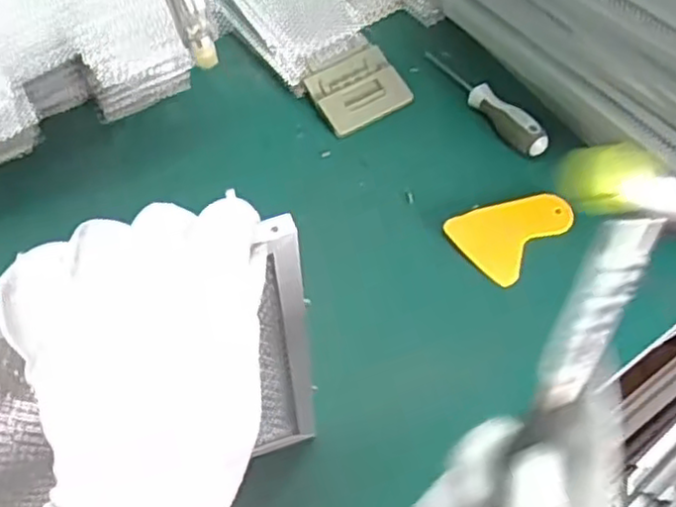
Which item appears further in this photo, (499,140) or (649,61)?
(499,140)

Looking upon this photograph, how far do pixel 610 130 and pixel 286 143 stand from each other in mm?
273

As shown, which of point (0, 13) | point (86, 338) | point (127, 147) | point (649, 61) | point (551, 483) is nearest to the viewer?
point (86, 338)

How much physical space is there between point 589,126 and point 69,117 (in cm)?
46.6

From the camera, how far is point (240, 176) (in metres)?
0.635

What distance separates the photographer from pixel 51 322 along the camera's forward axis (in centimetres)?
24.9

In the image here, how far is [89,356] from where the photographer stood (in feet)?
0.835

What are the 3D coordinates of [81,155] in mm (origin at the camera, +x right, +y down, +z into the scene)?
(-241, -92, 648)

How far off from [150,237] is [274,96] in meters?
0.429

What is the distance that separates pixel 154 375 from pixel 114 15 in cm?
45.7

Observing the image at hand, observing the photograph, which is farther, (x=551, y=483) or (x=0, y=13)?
(x=0, y=13)

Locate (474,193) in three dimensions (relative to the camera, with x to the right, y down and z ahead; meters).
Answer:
(0.120, -0.053, 0.625)

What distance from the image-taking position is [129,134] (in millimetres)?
659

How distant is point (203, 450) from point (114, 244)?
8.6cm

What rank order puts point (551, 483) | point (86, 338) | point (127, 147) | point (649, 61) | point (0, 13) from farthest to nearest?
point (127, 147) → point (0, 13) → point (649, 61) → point (551, 483) → point (86, 338)

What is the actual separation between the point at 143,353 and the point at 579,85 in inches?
17.53

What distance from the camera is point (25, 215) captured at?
62.2 cm

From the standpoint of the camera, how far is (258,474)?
0.452 metres

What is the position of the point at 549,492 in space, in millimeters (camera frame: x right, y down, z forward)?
(87, 98, 294)

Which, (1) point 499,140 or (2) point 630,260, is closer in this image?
(2) point 630,260

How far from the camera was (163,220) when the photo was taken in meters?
0.266

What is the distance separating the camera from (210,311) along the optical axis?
27.1cm

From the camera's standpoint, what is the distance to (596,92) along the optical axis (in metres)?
0.558
